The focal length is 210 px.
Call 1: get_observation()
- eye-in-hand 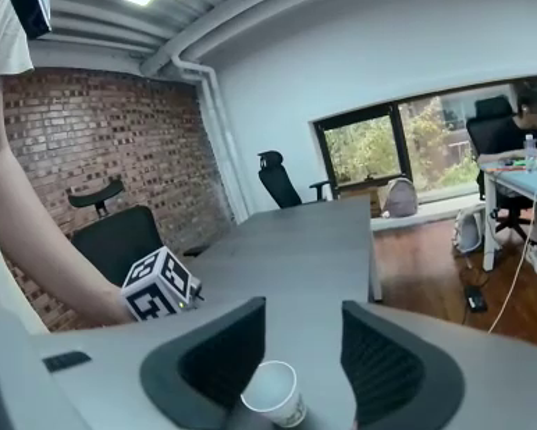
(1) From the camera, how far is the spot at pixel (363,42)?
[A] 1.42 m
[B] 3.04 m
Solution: A
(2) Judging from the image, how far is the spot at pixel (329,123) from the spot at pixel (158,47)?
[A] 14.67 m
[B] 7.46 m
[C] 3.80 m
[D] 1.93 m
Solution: D
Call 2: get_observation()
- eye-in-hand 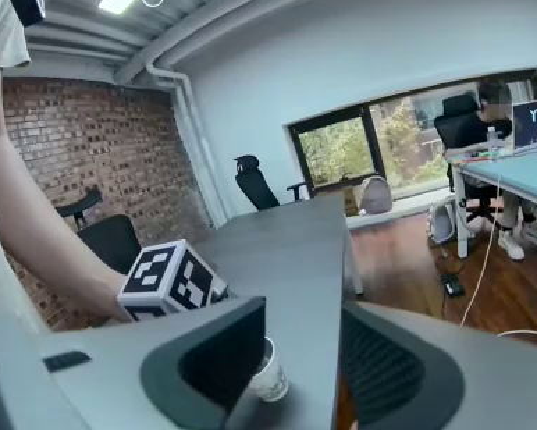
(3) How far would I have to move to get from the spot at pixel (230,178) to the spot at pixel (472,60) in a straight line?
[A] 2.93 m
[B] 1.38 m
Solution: A
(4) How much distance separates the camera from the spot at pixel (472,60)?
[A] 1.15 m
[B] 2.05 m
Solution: A
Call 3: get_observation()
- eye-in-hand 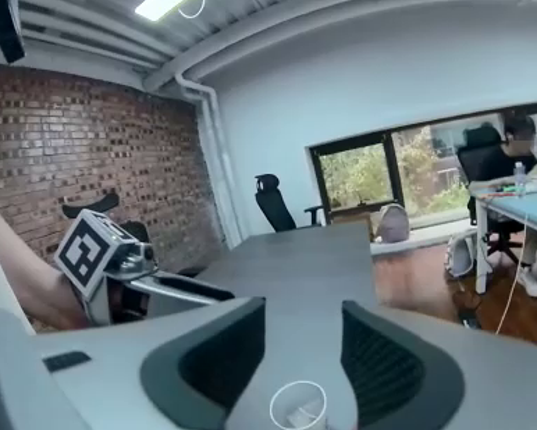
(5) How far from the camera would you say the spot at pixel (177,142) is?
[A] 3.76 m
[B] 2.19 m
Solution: B
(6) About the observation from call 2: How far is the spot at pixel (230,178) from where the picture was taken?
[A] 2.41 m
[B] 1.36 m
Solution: A
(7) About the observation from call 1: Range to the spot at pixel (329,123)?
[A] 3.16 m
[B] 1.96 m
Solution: B
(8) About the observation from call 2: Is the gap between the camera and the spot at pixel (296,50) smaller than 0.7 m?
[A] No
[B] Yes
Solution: A
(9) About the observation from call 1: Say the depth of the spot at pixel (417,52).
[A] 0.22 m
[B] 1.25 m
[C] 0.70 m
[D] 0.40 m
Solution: B
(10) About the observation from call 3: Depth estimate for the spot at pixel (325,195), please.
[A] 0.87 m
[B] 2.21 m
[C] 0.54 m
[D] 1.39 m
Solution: B
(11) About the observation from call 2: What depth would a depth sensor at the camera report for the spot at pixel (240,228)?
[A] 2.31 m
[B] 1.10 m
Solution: B
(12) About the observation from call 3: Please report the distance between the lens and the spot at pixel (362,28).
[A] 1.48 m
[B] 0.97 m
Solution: A
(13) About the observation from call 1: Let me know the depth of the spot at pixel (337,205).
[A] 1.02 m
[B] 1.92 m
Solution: A
